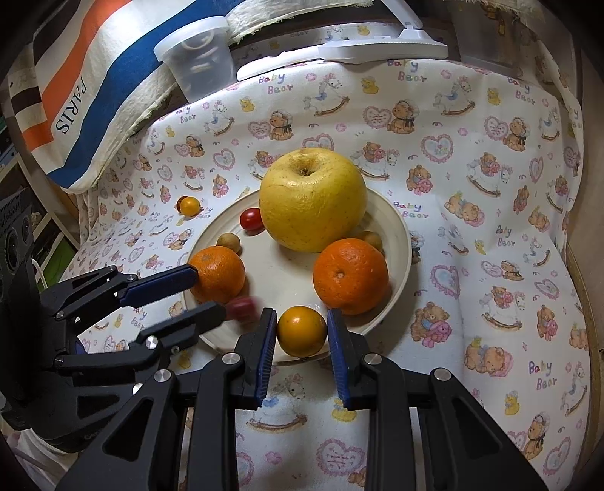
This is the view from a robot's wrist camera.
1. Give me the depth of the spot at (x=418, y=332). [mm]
139 mm
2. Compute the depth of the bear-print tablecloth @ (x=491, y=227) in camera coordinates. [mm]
188 mm
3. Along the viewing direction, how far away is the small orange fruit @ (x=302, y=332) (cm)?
11.1 cm
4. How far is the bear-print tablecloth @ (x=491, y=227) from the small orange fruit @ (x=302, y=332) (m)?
0.229 m
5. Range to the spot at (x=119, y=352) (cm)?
7.9 cm
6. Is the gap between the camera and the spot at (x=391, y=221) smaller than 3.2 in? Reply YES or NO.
NO
